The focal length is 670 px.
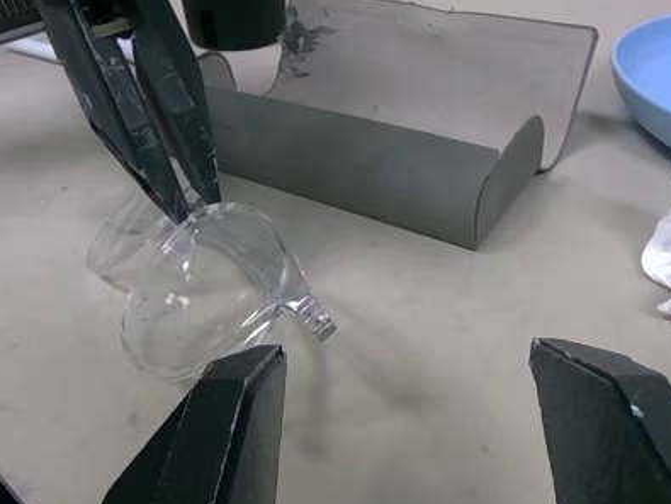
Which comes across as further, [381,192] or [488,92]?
[488,92]

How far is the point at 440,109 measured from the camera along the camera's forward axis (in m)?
0.29

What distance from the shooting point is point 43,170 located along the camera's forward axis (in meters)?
0.28

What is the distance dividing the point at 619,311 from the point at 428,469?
7.9cm

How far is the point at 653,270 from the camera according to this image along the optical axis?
19.7 centimetres

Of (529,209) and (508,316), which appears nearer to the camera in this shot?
(508,316)

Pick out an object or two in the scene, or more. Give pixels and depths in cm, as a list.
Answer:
- open grey case (391, 100): 29.9 cm

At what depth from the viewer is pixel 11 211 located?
251 mm

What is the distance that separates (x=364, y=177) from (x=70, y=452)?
12.2 centimetres

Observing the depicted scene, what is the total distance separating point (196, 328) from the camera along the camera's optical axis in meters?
0.18

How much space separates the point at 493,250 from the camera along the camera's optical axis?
215mm

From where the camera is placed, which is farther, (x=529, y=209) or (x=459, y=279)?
(x=529, y=209)

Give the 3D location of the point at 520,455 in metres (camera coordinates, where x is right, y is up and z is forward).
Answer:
(0.042, -0.047, 0.149)

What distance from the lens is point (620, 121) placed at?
28.8 centimetres

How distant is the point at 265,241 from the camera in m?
0.19

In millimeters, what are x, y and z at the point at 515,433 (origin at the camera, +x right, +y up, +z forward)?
(42, -43, 154)

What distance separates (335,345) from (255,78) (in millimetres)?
206

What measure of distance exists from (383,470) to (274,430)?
0.187ft
